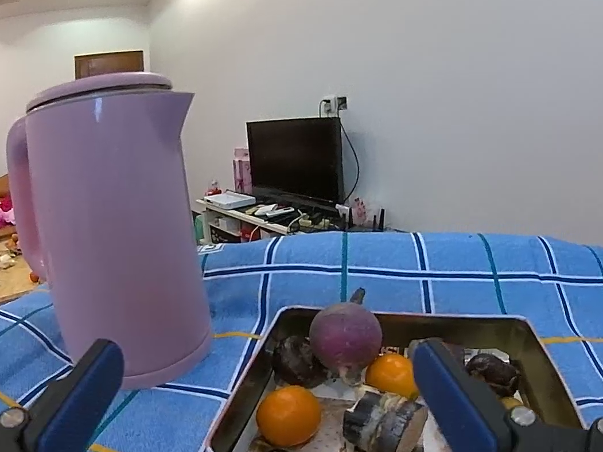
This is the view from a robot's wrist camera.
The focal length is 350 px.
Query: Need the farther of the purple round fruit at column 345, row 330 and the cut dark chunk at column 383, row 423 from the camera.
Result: the purple round fruit
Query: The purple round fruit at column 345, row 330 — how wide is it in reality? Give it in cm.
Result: 5.0 centimeters
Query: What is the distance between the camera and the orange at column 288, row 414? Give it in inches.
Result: 7.2 inches
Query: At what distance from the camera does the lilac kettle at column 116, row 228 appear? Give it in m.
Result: 0.219 meters
